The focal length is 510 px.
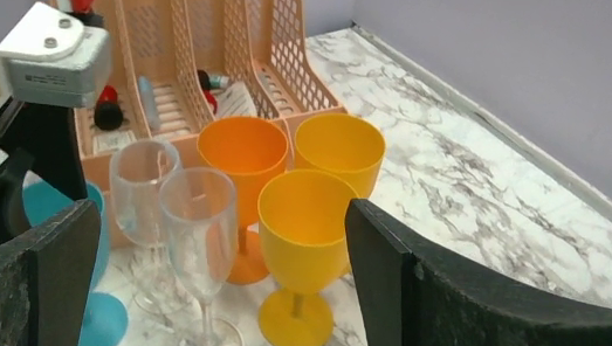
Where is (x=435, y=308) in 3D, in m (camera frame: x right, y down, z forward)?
(0.021, 0.022, 0.086)

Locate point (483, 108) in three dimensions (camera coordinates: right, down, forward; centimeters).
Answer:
(27.7, -10.3, 83.3)

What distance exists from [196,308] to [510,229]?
1.256 ft

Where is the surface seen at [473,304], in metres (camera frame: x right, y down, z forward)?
(0.023, 0.018, 0.076)

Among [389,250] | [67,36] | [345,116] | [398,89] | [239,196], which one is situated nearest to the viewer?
[389,250]

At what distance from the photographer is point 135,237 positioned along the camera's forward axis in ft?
1.42

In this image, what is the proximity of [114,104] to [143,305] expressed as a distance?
0.31 m

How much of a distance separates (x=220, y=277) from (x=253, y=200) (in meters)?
0.09

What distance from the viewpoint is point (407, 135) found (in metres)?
0.76

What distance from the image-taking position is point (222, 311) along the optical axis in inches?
20.43

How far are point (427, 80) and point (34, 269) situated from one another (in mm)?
844

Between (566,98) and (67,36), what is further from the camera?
(566,98)

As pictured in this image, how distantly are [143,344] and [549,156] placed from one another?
594mm

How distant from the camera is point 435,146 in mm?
748

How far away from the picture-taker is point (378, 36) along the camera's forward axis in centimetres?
100.0

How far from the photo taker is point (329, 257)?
395 millimetres

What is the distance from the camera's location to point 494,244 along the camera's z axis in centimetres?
62.3

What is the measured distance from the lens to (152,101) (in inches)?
29.23

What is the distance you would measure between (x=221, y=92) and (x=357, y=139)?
0.36 m

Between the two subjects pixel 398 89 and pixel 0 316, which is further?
pixel 398 89

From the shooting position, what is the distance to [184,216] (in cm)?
36.6

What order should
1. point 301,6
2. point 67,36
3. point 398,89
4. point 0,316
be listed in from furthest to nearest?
point 398,89 > point 301,6 > point 67,36 > point 0,316

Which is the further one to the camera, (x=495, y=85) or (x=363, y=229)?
(x=495, y=85)
